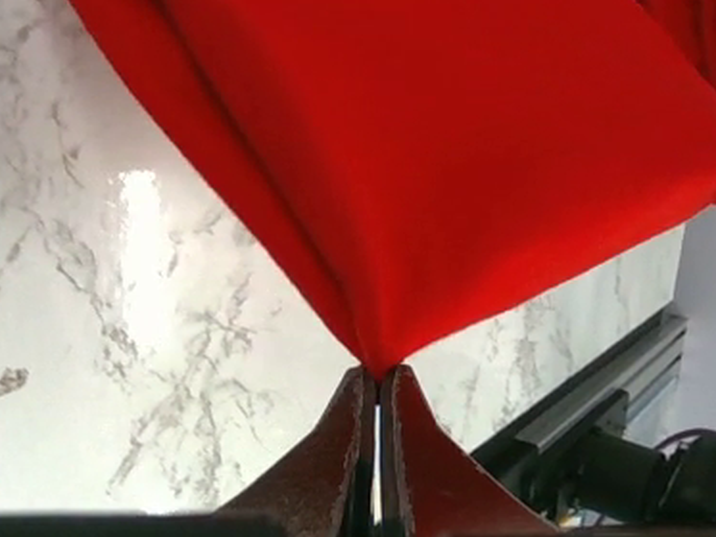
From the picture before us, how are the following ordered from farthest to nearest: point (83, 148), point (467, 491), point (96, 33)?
point (83, 148) > point (96, 33) > point (467, 491)

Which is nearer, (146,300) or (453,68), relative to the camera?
(453,68)

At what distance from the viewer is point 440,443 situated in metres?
0.098

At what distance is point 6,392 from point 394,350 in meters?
0.125

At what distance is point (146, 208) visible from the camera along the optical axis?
0.234 m

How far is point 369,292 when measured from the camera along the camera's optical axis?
5.89 inches

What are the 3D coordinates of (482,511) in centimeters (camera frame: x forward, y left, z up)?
(7.6, -1.3, -2.5)

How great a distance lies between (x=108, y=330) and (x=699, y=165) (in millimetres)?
202

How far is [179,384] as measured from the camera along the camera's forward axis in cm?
25.9

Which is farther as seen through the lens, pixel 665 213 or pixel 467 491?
pixel 665 213

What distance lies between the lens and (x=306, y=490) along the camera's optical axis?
0.272ft

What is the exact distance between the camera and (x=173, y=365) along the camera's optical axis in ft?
0.839

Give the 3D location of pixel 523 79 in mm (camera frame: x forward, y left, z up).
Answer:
(226, -50, 57)

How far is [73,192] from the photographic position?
214 mm

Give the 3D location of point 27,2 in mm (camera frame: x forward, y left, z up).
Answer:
(193, 83, 67)

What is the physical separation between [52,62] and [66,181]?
0.032 meters

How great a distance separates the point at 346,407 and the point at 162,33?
0.400 feet

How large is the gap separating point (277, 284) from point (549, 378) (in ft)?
1.018

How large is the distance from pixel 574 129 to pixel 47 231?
0.154 metres

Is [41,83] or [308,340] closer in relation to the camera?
[41,83]

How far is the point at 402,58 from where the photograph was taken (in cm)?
20.6

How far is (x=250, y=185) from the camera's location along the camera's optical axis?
171mm

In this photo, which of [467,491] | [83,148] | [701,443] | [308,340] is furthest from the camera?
[701,443]
